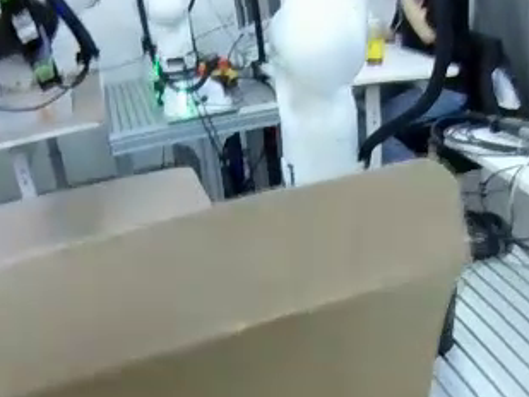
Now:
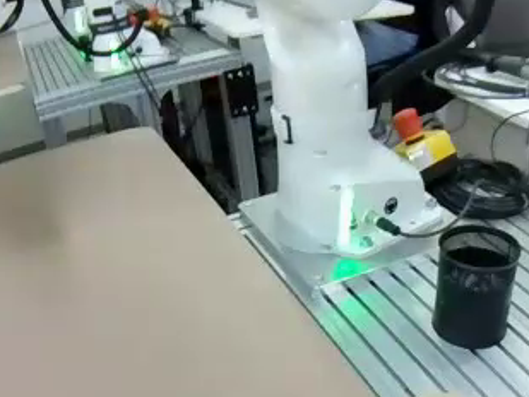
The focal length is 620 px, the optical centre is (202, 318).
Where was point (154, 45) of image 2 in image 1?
[219, 95]
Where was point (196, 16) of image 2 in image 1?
[261, 68]
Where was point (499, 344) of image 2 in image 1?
[443, 356]
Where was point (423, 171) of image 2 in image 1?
hidden
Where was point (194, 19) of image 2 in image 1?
[260, 71]
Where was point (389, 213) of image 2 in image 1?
hidden
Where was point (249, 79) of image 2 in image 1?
hidden
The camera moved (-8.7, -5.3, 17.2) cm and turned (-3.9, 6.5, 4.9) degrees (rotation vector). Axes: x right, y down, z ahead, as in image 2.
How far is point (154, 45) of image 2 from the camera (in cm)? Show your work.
In image 1: (219, 95)
Lens distortion: too large to triangulate
Depth by eye ≈ 160.4 cm
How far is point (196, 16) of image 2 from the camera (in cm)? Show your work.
In image 1: (261, 68)
Lens distortion: too large to triangulate
Depth by eye ≈ 190.9 cm
